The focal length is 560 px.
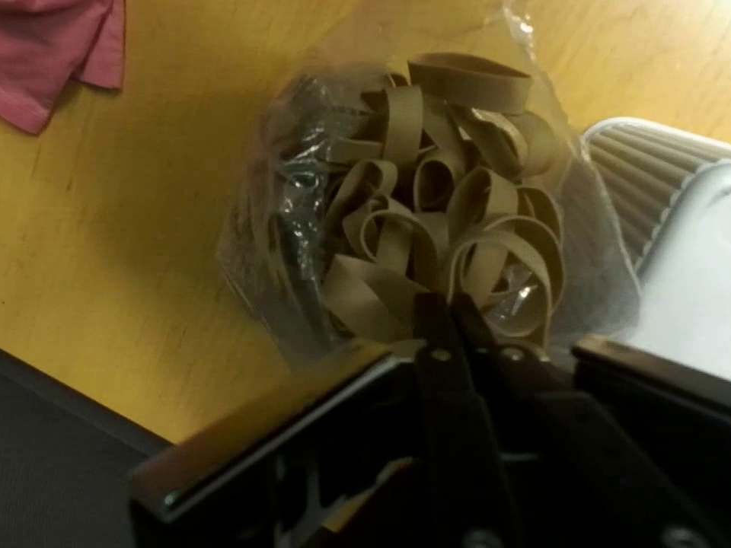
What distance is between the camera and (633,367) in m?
0.120

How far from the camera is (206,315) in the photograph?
0.419 meters

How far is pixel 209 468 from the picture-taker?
8.9 cm

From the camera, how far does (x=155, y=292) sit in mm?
422

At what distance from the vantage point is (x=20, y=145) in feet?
1.354

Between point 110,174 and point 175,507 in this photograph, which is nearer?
point 175,507

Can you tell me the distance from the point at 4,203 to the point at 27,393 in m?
0.167

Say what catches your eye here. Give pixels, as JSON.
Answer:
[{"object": "clear crinkly bag", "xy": [301, 183]}]

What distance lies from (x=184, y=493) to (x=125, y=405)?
0.418 m

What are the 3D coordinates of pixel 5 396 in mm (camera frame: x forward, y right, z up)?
(483, -316, -108)

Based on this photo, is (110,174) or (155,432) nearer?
(110,174)

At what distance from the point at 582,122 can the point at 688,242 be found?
166 mm

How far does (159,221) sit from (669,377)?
36.4cm

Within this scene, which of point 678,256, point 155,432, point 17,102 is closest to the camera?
point 678,256

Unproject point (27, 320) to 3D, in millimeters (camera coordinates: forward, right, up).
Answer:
(456, -280, -39)

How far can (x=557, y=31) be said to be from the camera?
32.1cm

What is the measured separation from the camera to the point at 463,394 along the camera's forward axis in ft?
0.349

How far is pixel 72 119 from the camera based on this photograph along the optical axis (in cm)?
39.8
